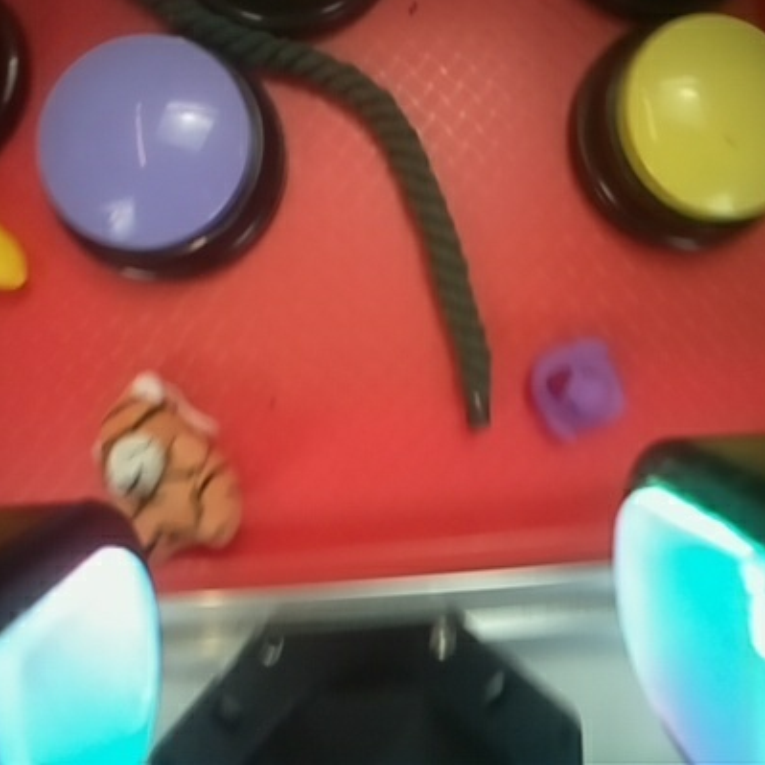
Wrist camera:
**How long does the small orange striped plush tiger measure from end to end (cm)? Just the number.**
6.0

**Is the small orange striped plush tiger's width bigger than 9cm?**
No.

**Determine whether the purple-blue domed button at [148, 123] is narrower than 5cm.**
No.

